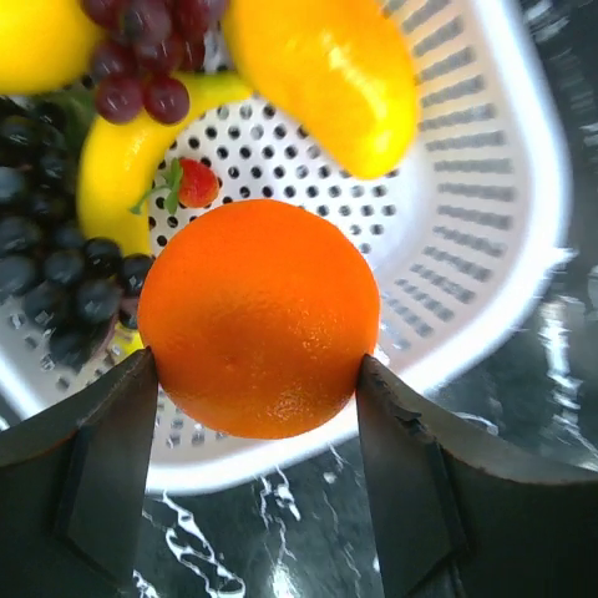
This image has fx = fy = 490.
If you moved each item into the custom-cut foam slot meant for the other, which would refuse to go in, the orange-yellow fruit at pixel (x=259, y=304) or the red strawberry at pixel (x=198, y=189)? The orange-yellow fruit.
Placing a thin print of this photo face up on a lightbox and looking down, which side would the white basket at pixel (x=456, y=233) appear on: right or left? Right.
Would the orange-yellow fruit at pixel (x=259, y=304) lead if the red strawberry at pixel (x=198, y=189) and the orange-yellow fruit at pixel (x=259, y=304) got reeled in toward the camera together? Yes.
